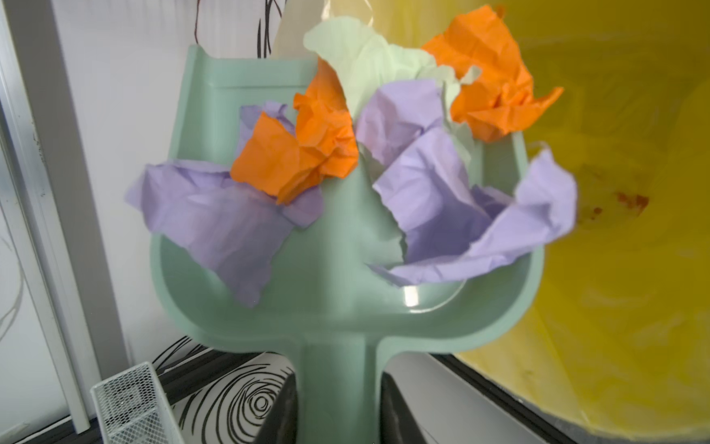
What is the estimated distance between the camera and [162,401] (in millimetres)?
275

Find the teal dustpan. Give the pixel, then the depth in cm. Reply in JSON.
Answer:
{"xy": [333, 285], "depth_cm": 12.0}

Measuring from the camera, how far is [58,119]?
22.4 cm

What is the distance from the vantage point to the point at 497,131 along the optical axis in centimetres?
10.9

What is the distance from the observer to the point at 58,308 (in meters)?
0.241

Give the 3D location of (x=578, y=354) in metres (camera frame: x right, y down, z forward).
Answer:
(0.096, 0.054, 0.121)

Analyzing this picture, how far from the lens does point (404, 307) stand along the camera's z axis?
4.68 inches

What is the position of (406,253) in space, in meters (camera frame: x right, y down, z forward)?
(0.022, 0.013, 0.120)

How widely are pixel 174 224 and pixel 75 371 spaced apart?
0.320 metres

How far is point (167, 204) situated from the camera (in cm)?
9.6

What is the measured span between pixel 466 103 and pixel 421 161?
0.102ft

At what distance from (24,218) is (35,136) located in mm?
64

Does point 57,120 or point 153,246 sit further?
point 57,120

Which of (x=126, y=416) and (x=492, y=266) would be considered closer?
(x=492, y=266)

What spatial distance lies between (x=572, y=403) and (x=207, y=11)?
41.0 centimetres

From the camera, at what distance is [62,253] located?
23.1 centimetres

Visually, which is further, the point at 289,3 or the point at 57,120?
the point at 57,120

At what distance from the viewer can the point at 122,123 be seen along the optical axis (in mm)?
260
